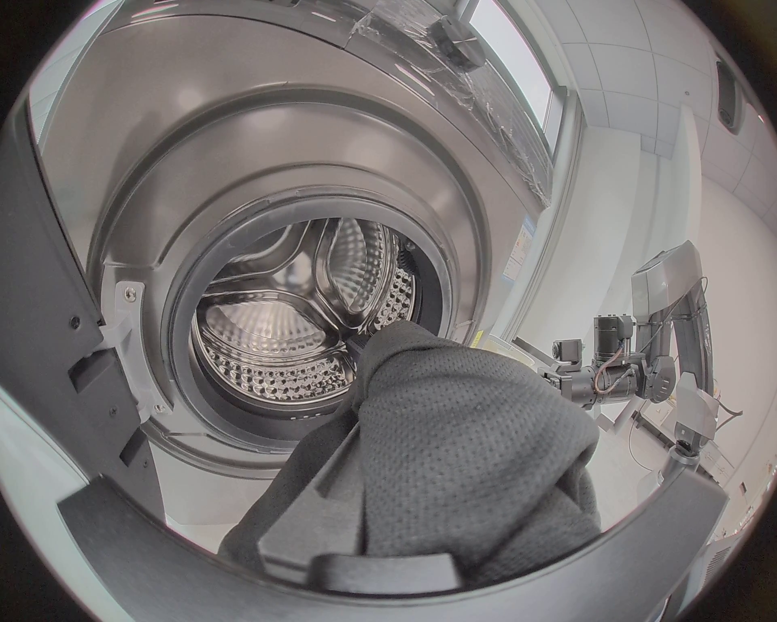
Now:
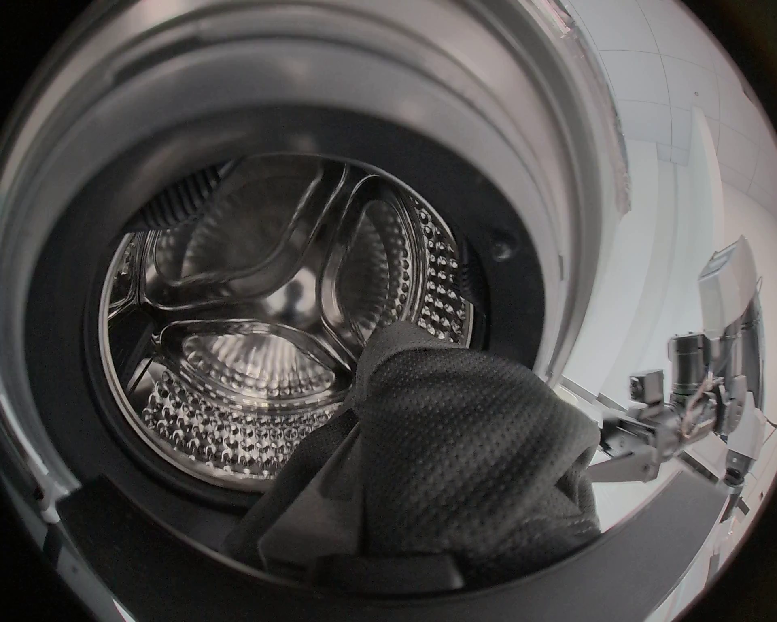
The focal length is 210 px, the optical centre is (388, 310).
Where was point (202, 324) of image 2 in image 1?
[225, 296]
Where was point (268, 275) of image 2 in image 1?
[275, 257]
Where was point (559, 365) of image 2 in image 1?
[477, 315]
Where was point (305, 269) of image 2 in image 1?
[303, 253]
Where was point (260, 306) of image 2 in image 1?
[269, 280]
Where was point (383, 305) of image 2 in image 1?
[362, 278]
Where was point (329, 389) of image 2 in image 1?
[321, 346]
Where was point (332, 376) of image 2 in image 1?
[323, 335]
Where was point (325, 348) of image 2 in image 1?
[318, 311]
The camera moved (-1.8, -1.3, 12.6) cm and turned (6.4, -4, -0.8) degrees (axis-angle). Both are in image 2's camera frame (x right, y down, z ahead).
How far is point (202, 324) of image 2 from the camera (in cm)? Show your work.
Same point in image 1: (225, 296)
Lens distortion: too large to triangulate
Estimated depth: about 26.3 cm
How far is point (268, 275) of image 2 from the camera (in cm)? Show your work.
Same point in image 1: (275, 257)
Lens distortion: too large to triangulate
Estimated depth: about 27.9 cm
